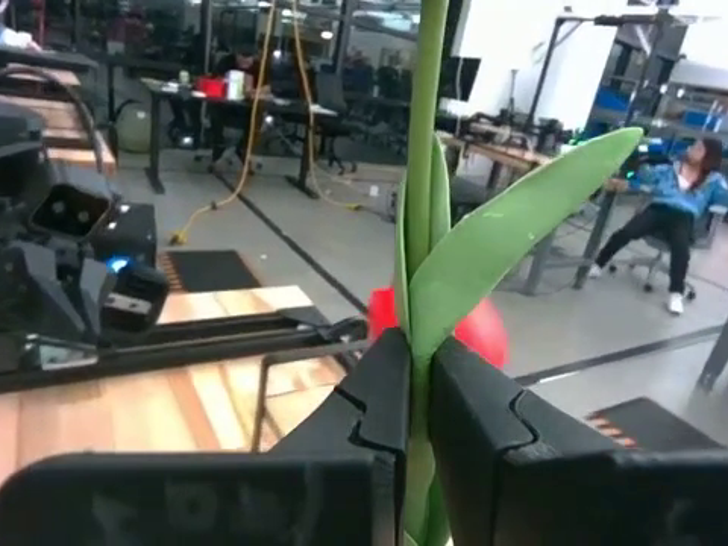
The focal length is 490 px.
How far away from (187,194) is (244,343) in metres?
3.639

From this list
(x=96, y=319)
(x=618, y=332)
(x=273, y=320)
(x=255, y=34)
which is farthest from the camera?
(x=255, y=34)

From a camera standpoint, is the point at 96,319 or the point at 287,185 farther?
the point at 287,185

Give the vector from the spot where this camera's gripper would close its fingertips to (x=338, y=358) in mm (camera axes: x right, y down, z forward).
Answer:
(-47, 98, 561)

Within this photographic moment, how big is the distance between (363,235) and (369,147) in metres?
1.530

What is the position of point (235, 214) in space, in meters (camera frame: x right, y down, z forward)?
(-0.959, -0.441, 3.729)

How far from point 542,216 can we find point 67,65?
2.790 meters

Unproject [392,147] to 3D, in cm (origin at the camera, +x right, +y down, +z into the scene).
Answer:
(29.3, -128.8, 504.4)

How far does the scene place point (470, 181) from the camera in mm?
3852

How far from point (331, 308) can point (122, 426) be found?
213.1 centimetres

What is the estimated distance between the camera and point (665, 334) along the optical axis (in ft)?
10.240

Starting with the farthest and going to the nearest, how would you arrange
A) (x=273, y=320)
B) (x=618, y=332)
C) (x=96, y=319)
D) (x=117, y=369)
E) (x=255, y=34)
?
1. (x=255, y=34)
2. (x=618, y=332)
3. (x=273, y=320)
4. (x=117, y=369)
5. (x=96, y=319)

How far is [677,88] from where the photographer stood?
4.892 meters

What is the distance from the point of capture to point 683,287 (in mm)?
3551

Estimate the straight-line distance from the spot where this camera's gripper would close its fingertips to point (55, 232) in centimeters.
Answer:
35.4

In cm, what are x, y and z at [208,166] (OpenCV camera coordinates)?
(-148.0, -102.3, 473.4)

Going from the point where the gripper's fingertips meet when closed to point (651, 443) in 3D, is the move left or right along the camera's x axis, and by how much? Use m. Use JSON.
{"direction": "right", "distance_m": 1.207}

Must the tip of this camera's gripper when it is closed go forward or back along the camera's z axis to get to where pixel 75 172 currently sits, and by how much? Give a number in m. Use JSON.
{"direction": "forward", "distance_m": 0.265}

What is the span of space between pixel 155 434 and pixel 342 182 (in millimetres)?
4617

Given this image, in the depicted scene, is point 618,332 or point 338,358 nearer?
point 338,358

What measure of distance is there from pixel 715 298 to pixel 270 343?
4517 mm

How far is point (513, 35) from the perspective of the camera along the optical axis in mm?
4428

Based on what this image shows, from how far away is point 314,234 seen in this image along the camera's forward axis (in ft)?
12.031

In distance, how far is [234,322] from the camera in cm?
67.4

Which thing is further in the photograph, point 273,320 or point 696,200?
point 696,200

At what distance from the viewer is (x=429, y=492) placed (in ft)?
0.353

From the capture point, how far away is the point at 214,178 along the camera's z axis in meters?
4.567
